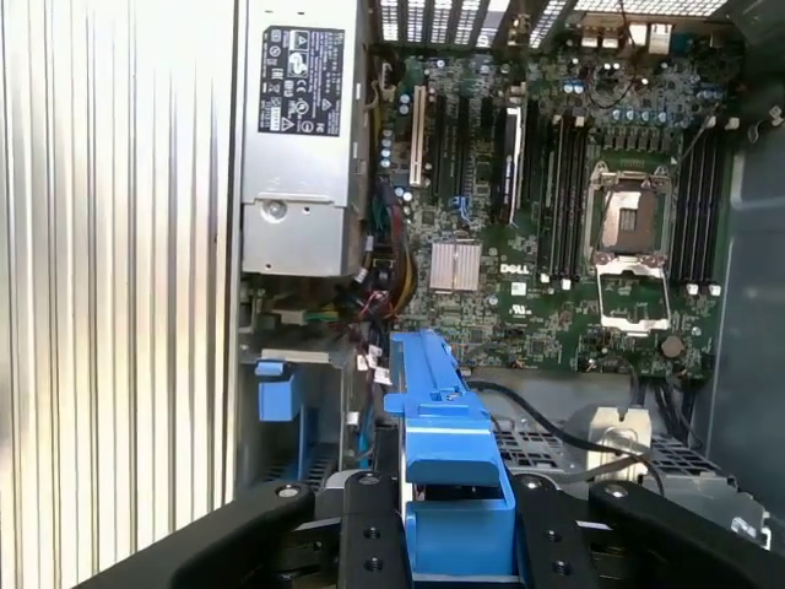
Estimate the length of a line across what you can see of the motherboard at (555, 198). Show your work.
Actual size ≈ 29.0 cm
Edge pixels: (549, 368), (561, 51)
Apparent size = √((561 - 549)² + (368 - 51)²) = 317 px
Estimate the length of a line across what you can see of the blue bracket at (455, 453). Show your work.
Actual size ≈ 2.0 cm
Edge pixels: (406, 462), (497, 447)
Apparent size = √((497 - 406)² + (462 - 447)²) = 92 px
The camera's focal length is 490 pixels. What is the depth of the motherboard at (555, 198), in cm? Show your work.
Distance = focal length · actual size / apparent size = 490 · 29.0 / 317 = 44.8 cm
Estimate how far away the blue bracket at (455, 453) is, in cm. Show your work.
Distance = focal length · actual size / apparent size = 490 · 2.0 / 92 = 10.7 cm
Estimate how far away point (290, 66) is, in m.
0.30
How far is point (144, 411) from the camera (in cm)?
32.2
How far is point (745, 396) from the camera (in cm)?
41.5
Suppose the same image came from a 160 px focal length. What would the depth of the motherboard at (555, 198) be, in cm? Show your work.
Distance = focal length · actual size / apparent size = 160 · 29.0 / 317 = 14.6 cm
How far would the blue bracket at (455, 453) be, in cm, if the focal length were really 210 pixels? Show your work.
Distance = focal length · actual size / apparent size = 210 · 2.0 / 92 = 4.6 cm
